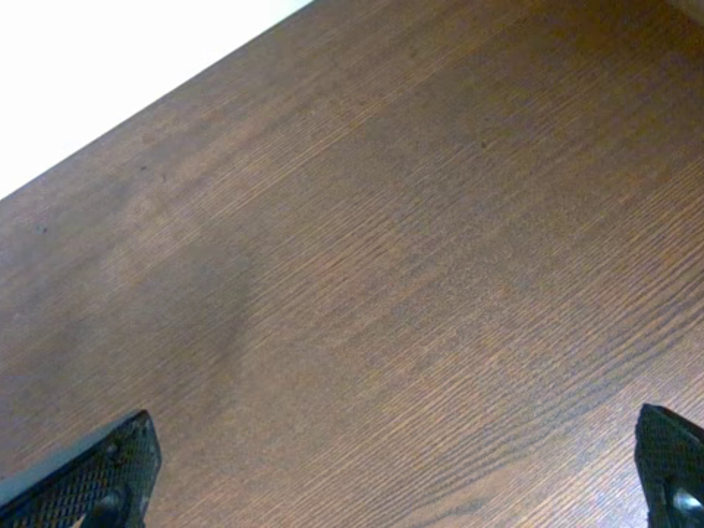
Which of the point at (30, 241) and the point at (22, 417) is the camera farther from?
the point at (30, 241)

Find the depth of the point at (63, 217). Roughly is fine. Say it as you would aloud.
forty-one centimetres

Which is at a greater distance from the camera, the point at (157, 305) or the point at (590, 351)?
the point at (157, 305)

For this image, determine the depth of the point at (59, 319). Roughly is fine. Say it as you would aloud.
thirty-eight centimetres

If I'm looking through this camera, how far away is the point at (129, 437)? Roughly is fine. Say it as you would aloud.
nine centimetres

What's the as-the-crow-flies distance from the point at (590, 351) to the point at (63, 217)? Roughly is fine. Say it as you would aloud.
forty-two centimetres

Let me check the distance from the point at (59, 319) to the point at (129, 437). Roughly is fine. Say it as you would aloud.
thirty-five centimetres

